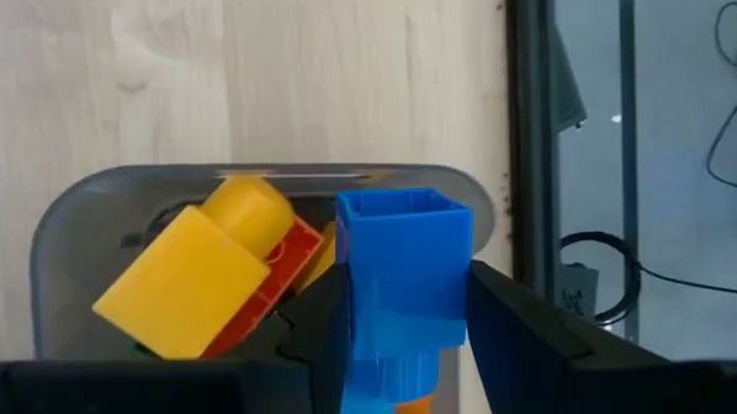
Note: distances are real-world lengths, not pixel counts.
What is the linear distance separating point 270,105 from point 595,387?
179 millimetres

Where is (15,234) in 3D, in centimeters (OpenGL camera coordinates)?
(-14.7, -1.1, -16.3)

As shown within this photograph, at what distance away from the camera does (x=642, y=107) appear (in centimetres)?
139.7

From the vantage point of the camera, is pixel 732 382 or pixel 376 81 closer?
pixel 732 382

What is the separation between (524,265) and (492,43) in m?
0.132

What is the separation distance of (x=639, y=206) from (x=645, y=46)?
56.7 centimetres

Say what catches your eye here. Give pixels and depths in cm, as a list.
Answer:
- blue block [404,263]: 9.5 cm

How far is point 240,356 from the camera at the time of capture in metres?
0.058

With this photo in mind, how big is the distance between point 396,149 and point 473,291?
0.438 feet

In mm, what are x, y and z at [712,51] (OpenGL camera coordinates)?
(1307, 592, -1511)

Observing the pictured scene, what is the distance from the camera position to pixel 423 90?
0.221 meters

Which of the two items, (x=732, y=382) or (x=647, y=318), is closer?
(x=732, y=382)

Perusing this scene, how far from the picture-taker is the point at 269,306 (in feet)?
0.491

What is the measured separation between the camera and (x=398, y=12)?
0.216 meters

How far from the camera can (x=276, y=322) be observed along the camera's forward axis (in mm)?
70

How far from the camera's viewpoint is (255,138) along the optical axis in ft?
0.633

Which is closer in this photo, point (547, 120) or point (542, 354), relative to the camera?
point (542, 354)

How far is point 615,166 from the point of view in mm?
1356
